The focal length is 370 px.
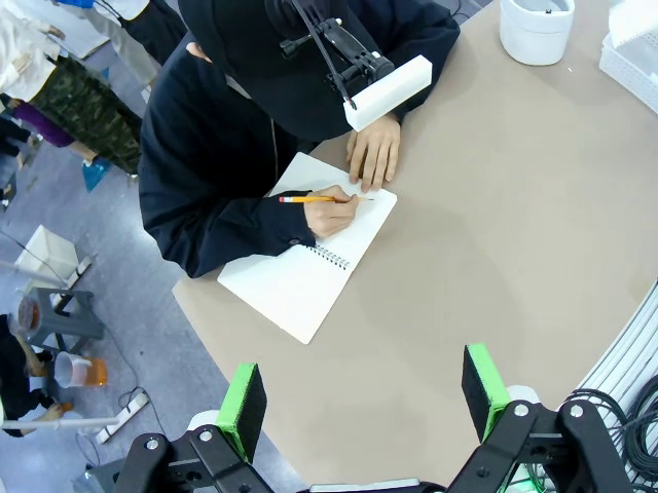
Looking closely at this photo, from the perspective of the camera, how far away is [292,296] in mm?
603

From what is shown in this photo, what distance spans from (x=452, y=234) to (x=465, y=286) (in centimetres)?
8.2

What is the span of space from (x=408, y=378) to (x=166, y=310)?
152.9cm

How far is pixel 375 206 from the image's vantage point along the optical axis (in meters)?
0.601

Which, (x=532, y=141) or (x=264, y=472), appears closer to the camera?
(x=532, y=141)

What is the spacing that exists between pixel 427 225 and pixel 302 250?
20.7 centimetres

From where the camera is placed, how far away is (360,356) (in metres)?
0.546

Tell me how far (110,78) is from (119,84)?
228 mm

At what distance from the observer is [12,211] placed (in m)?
2.566

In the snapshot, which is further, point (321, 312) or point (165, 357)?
point (165, 357)

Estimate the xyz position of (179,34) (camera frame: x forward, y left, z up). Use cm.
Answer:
(153.4, 73.6, 107.8)

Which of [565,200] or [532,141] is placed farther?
[532,141]

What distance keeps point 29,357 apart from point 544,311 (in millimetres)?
2418

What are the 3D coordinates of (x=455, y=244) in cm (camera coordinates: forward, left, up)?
(54.8, -19.7, 0.9)

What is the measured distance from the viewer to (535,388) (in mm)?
456

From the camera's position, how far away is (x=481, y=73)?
0.609m

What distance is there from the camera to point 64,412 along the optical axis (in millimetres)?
1739

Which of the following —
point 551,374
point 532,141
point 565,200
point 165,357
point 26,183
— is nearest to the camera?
point 551,374

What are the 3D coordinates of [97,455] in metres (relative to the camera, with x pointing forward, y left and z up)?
(1.608, 1.315, -1.171)

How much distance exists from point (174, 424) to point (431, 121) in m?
1.688

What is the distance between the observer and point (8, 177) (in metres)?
2.778

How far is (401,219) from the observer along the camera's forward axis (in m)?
0.584

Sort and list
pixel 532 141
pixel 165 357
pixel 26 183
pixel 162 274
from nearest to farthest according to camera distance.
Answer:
pixel 532 141, pixel 165 357, pixel 162 274, pixel 26 183
